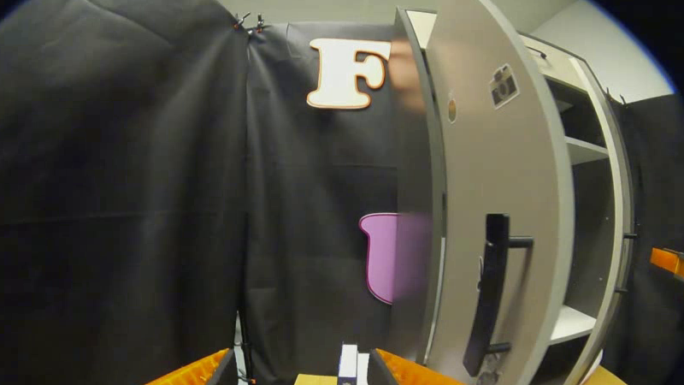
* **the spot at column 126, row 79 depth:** 29 cm
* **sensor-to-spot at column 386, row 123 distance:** 73 cm
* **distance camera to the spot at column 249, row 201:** 67 cm
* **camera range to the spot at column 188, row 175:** 44 cm
